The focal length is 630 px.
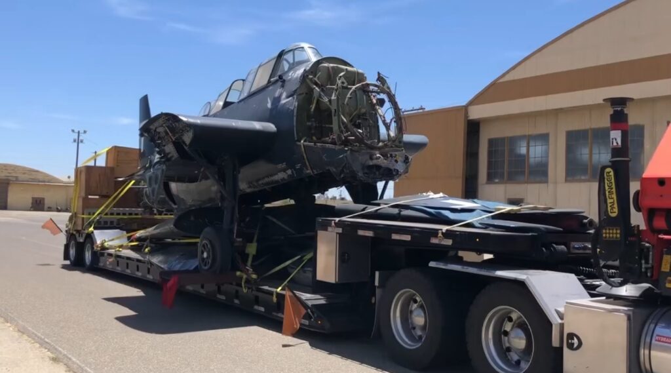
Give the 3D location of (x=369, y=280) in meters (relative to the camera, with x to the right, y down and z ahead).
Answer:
(0.42, 1.17, 7.74)

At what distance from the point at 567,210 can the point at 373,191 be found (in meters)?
4.42

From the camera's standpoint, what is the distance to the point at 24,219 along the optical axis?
50125 millimetres

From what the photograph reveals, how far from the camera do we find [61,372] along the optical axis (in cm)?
617

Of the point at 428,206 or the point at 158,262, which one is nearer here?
the point at 428,206

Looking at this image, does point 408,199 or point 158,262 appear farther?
point 158,262

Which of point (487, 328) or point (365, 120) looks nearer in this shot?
point (487, 328)

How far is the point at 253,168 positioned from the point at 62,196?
2763 inches

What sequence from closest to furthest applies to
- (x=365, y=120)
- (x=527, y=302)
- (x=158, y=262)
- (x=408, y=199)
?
(x=527, y=302)
(x=408, y=199)
(x=365, y=120)
(x=158, y=262)

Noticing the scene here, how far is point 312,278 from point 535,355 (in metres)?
3.44

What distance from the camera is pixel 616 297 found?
503 cm

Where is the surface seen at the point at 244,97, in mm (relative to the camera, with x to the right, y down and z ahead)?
(-1618, -1578, 11070)

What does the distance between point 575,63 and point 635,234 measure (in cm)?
1813

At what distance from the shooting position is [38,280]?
13.2 m

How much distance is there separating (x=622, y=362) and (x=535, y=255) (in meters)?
1.33

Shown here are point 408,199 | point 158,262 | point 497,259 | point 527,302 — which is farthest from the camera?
point 158,262

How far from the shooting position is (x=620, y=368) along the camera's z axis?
4.56 m

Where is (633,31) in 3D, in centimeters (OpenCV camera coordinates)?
(939, -490, 1972)

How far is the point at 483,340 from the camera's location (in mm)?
5723

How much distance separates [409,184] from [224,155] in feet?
57.9

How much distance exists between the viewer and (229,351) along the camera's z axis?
7.20m

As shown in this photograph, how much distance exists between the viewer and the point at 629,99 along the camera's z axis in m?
4.99

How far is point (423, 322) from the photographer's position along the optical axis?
647 cm
